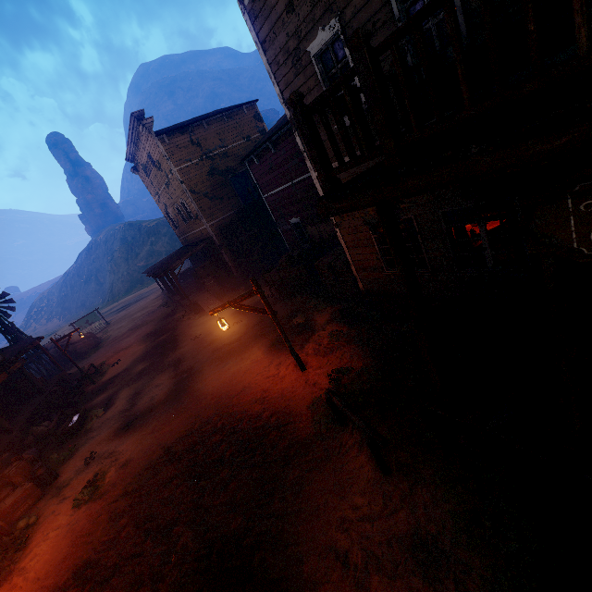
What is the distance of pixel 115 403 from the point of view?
1384cm

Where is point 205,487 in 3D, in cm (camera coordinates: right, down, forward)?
(-215, 455, 705)

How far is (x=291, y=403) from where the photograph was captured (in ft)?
26.9

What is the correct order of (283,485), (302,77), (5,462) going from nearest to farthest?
1. (283,485)
2. (302,77)
3. (5,462)

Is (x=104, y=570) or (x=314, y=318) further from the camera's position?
(x=314, y=318)

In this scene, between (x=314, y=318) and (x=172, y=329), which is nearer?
(x=314, y=318)

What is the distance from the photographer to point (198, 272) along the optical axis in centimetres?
2142

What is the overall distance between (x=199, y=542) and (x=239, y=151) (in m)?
22.2

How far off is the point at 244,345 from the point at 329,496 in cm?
816

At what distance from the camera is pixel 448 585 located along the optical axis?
3803 millimetres

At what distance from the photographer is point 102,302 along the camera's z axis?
6338 cm

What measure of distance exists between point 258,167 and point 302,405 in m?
12.4

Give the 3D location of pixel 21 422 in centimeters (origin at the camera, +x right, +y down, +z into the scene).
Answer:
(-1338, 616, 1444)

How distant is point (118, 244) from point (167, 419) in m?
69.1

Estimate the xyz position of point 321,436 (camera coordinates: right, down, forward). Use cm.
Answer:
(58, 322, 680)

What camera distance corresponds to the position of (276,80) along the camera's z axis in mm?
7406

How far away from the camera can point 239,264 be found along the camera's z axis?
864 inches

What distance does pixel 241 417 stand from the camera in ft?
28.6

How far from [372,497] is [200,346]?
12.0 meters

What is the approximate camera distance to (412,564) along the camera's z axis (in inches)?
162

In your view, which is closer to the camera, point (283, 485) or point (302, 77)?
point (283, 485)

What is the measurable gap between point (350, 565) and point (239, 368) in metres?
7.66

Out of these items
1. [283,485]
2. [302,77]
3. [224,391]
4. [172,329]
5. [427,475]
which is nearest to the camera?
[427,475]
